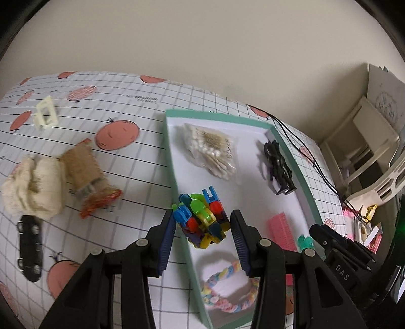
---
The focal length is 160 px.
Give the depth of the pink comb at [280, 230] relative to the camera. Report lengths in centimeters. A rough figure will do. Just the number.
17

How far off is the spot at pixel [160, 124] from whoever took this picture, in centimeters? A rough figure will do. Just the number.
24

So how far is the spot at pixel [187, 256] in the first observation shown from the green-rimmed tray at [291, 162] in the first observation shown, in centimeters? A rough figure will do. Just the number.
25

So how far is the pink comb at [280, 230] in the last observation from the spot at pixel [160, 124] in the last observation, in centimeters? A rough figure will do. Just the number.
24

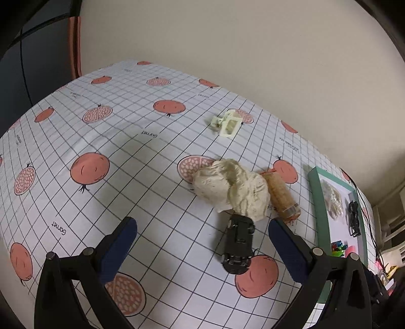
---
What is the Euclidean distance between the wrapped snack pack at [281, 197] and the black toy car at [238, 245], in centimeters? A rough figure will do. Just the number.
11

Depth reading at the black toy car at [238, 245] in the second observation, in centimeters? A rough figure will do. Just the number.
16

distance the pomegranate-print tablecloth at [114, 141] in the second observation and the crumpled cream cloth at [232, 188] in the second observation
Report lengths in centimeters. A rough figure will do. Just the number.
20

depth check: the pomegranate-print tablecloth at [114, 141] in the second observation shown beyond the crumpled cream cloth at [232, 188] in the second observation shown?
Yes

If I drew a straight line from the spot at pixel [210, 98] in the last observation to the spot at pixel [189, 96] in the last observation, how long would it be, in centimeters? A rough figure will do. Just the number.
6

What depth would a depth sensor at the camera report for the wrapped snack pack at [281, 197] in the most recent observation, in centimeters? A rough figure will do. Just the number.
22

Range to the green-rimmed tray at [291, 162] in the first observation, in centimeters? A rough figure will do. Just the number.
26

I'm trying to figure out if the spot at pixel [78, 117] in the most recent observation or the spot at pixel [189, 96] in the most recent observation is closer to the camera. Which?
spot at pixel [78, 117] in the most recent observation

